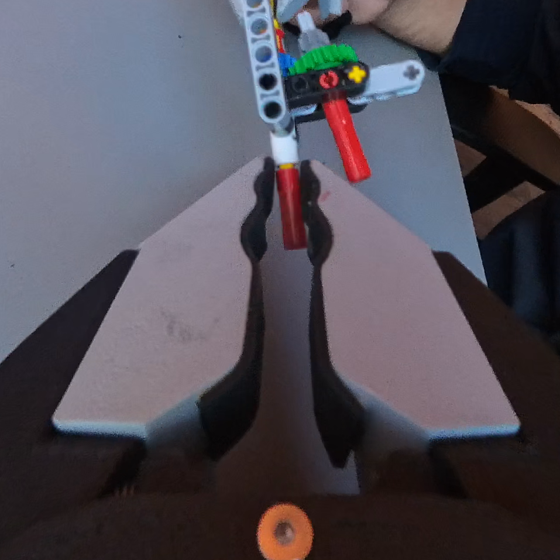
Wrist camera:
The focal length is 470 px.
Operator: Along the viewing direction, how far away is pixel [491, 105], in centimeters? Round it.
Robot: approximately 45 cm
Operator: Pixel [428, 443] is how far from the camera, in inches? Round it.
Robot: approximately 3 in
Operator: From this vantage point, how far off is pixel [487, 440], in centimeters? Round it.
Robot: approximately 7 cm
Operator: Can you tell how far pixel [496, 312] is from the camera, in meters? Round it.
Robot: approximately 0.08 m
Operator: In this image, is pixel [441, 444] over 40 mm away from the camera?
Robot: yes
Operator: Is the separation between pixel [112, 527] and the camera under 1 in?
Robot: no
